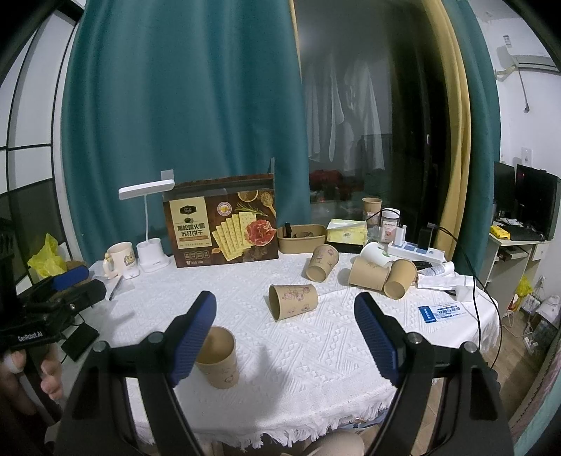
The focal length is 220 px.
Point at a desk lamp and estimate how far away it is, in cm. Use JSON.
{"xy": [153, 259], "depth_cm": 61.6}
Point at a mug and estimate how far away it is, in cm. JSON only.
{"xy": [119, 262], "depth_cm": 53.9}
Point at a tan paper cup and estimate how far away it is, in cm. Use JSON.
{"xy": [287, 300], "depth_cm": 38.1}
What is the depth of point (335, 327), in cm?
37.6
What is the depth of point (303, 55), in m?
0.858
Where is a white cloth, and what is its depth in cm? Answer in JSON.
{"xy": [310, 377], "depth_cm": 27.7}
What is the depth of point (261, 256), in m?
0.648
